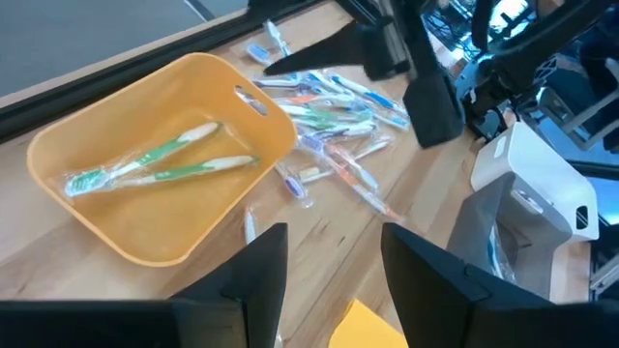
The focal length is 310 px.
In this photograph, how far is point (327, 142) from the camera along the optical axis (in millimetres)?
448

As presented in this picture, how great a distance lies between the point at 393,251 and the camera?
93mm

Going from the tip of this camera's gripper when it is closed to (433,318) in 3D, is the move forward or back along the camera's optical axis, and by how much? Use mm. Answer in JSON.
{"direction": "back", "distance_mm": 39}

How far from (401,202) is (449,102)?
1.077 feet

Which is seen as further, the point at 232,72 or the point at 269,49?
the point at 269,49

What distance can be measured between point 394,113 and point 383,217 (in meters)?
0.205

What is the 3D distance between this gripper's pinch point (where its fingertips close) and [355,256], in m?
0.294

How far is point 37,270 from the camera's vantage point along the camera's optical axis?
25.8 cm

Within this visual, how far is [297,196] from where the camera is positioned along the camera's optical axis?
0.388m

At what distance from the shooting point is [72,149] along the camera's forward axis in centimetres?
26.2

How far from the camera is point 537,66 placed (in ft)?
1.590

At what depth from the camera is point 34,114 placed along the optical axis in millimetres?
300

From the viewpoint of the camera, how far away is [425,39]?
6.21 inches

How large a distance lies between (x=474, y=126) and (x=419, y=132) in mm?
536

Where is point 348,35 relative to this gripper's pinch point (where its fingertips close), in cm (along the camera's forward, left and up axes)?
(5.1, -0.9, 9.2)

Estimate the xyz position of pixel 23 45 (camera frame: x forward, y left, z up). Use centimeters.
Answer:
(122.4, 113.5, 51.7)

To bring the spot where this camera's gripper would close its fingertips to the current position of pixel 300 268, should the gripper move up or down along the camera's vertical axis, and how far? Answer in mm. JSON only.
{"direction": "down", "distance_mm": 83}

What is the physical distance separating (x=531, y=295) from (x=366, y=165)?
0.406 metres

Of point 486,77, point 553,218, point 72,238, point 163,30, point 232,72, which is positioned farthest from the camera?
point 163,30

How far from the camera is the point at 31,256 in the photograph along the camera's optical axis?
10.24 inches

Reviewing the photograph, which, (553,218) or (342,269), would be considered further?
(553,218)

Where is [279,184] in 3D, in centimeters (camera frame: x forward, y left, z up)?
(38.8, 4.0, -0.9)

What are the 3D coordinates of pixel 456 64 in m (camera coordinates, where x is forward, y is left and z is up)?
(0.711, -0.333, 0.258)

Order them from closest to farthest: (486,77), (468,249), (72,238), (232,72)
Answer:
(72,238), (232,72), (468,249), (486,77)

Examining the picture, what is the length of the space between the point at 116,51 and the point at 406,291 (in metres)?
1.679

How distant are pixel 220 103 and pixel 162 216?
14.8 cm
